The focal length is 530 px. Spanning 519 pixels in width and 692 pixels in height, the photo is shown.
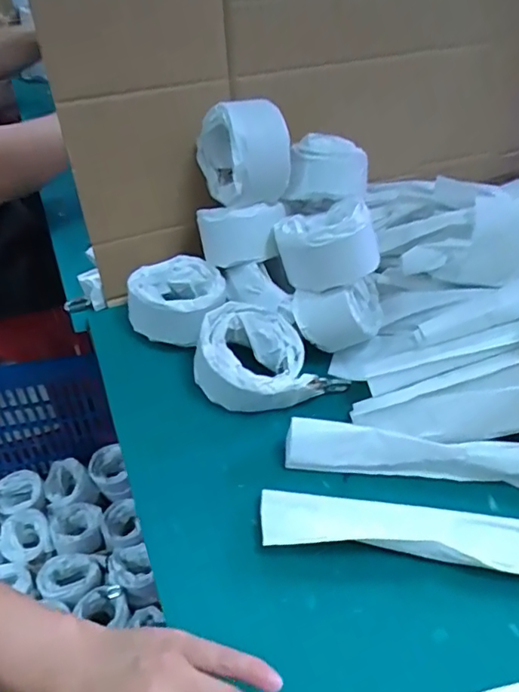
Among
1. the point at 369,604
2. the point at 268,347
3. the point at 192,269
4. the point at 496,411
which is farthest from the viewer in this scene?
the point at 192,269

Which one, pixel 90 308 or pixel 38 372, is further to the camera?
pixel 38 372

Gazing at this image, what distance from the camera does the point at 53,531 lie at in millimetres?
1034

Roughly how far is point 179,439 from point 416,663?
26.1cm

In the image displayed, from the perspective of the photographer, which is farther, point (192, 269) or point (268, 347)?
point (192, 269)

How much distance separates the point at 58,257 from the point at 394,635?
541mm

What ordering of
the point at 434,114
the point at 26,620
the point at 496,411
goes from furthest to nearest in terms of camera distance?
the point at 434,114 > the point at 496,411 > the point at 26,620

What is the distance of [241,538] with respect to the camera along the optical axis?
1.358 ft

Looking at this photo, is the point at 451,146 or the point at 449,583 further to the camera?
the point at 451,146

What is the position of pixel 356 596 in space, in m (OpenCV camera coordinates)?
(0.069, 0.179, 0.379)

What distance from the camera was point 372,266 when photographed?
0.473 m

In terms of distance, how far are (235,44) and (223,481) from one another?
0.400 metres

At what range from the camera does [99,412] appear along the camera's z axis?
1.047m

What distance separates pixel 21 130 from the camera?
609mm

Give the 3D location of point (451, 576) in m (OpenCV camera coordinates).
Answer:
(0.140, 0.168, 0.388)

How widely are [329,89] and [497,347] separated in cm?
34.6

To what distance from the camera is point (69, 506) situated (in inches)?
42.23

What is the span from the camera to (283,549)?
397 millimetres

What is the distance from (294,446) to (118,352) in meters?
0.239

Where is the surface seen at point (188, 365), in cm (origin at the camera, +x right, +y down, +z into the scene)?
(-6.9, 1.9, 51.7)

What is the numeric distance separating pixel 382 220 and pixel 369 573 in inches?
14.59

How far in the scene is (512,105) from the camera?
2.231 ft

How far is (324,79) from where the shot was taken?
580mm
